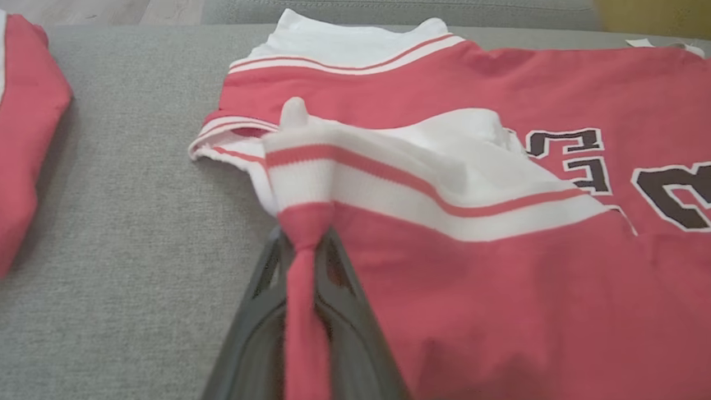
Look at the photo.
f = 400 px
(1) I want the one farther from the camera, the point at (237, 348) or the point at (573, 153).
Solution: The point at (573, 153)
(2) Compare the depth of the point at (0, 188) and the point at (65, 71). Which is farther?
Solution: The point at (65, 71)
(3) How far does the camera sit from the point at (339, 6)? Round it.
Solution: 0.49 meters
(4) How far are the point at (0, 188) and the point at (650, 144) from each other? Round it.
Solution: 0.31 meters
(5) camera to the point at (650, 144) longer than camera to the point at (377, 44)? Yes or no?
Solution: No
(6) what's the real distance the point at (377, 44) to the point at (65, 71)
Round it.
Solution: 0.21 meters
